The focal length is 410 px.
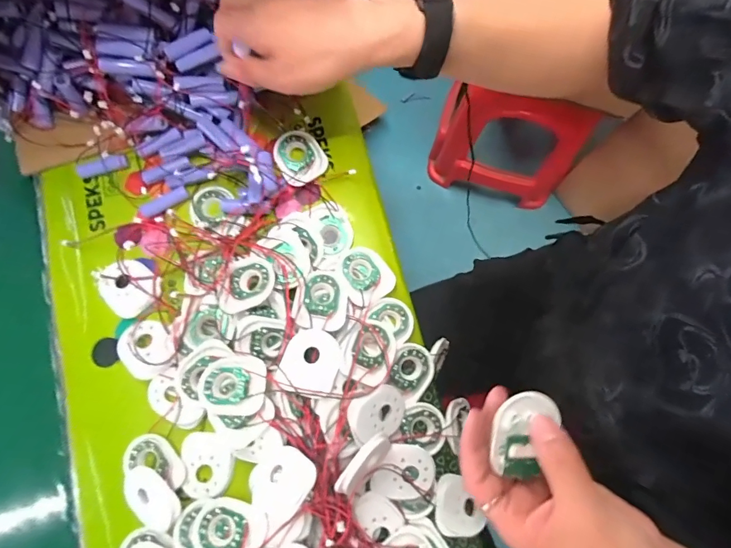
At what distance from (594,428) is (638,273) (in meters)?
0.16

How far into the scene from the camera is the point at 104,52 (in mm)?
395

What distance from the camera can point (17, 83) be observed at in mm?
427

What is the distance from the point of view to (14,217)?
0.48 m

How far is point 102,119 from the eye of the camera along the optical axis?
452 mm

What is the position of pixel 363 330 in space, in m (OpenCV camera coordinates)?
(-0.002, 0.052, 0.381)

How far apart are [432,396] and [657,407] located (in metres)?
0.18

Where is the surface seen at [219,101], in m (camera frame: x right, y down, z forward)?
(-0.150, -0.177, 0.424)

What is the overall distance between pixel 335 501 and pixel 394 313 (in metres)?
0.17

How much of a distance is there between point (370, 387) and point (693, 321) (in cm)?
24.7

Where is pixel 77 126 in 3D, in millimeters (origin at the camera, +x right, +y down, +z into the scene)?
(-310, -158, 444)

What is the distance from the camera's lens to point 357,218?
433mm

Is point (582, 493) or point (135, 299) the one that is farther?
point (135, 299)

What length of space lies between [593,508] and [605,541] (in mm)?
20

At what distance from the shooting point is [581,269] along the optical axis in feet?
1.57

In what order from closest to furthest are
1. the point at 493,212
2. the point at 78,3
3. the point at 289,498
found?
the point at 289,498 < the point at 78,3 < the point at 493,212

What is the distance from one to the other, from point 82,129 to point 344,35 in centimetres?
32.2

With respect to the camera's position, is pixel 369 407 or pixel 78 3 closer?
pixel 369 407

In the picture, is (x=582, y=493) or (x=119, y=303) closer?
(x=582, y=493)

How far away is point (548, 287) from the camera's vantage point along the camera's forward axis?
0.51 m

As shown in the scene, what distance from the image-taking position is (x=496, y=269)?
531 millimetres

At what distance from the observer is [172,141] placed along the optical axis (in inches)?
17.16

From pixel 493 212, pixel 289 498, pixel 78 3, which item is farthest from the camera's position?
pixel 493 212
